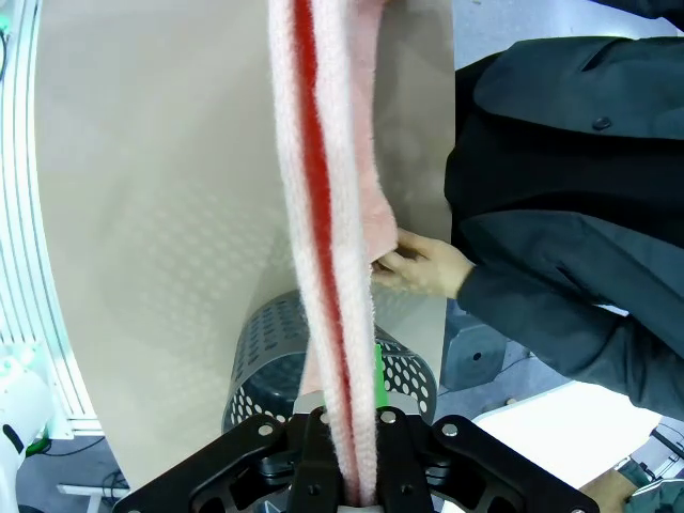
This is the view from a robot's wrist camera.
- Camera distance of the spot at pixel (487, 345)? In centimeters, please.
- Approx. 130.3 cm.
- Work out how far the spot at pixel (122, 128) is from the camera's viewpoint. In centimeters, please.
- Approx. 41.5 cm.
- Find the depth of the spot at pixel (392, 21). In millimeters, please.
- Approx. 467 mm.
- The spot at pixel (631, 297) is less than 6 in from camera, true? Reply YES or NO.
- NO.
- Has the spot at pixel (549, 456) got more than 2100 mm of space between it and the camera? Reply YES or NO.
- NO.
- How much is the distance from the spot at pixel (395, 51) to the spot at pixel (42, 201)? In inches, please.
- Approx. 20.8 in.
